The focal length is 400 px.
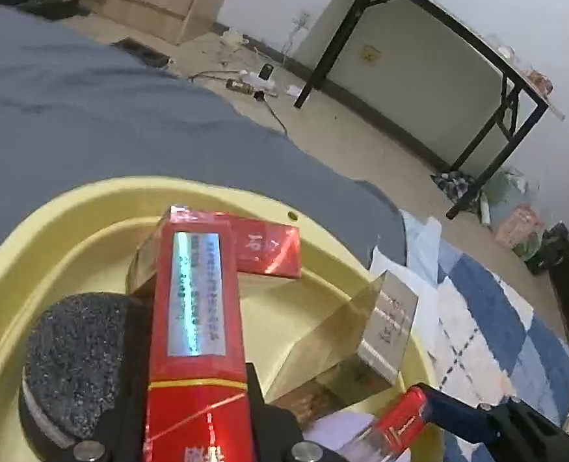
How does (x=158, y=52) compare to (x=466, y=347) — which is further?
(x=158, y=52)

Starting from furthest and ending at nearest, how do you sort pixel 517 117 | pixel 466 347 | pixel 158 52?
pixel 517 117 → pixel 158 52 → pixel 466 347

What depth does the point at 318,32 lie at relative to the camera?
178.0 cm

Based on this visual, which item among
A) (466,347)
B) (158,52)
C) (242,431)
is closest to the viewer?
(242,431)

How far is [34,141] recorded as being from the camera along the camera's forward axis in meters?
0.228

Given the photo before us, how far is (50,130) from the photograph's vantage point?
24.1 cm

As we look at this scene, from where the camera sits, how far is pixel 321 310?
0.806ft

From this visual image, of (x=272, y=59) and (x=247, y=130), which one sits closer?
(x=247, y=130)

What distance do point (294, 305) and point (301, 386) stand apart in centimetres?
8.0

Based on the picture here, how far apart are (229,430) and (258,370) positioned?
0.139m

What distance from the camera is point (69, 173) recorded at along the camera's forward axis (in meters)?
0.227

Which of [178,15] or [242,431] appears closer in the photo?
[242,431]

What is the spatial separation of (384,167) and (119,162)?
4.960ft

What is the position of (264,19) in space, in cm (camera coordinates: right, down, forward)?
(-4.5, -104.4, 179.2)

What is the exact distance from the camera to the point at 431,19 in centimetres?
159.9

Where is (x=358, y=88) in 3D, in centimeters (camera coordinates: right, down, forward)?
(39.4, -71.2, 190.6)

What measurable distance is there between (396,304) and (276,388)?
0.248ft

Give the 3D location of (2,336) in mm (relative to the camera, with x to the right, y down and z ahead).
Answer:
(-114, 42, 131)

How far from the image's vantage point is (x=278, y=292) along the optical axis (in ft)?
0.798

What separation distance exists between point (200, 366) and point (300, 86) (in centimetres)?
183.3

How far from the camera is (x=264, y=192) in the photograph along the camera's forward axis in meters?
0.307

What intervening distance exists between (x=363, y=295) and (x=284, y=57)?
190.5 centimetres

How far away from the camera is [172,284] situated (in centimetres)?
11.1
